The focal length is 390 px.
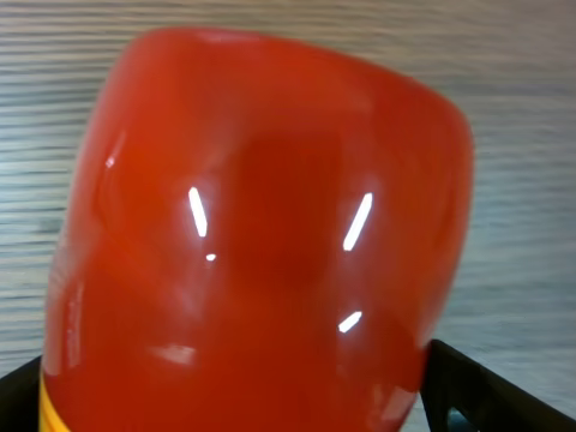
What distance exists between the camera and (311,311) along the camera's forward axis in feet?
0.309

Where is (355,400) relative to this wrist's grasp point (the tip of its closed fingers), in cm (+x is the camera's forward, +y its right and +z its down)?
(0.1, 2.4, 1.0)

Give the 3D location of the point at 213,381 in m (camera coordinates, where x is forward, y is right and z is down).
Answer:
(0.080, -0.016, 0.034)

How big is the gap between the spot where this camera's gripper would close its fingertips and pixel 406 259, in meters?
0.047

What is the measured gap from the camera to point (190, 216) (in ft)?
0.286

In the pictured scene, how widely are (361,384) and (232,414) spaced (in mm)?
35

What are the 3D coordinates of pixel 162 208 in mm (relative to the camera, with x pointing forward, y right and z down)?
(86, -28, -2)

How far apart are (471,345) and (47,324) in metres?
0.115

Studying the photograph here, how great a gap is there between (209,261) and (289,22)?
0.210 feet

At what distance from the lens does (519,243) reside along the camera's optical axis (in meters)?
0.117

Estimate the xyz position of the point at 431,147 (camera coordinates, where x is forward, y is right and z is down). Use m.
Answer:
(0.108, 0.038, -0.019)

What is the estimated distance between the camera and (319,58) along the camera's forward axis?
9.9 centimetres

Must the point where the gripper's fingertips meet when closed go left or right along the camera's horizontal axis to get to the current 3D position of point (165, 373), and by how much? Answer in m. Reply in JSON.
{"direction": "left", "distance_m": 0.017}

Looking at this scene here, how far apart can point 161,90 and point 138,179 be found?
22mm

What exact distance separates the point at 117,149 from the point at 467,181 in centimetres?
9.3

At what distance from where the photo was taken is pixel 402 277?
4.18 inches

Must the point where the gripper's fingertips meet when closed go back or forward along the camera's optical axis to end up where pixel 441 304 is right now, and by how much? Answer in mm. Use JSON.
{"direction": "forward", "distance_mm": 19}

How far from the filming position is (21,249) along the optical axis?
0.091 m

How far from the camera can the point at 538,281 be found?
120 mm

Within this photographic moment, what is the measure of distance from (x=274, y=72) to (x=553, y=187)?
0.287 feet

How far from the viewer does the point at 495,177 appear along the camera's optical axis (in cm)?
11.4

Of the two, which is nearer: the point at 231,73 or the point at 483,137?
the point at 231,73

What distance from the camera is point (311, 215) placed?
9.5cm

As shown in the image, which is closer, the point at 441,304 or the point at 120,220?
the point at 120,220
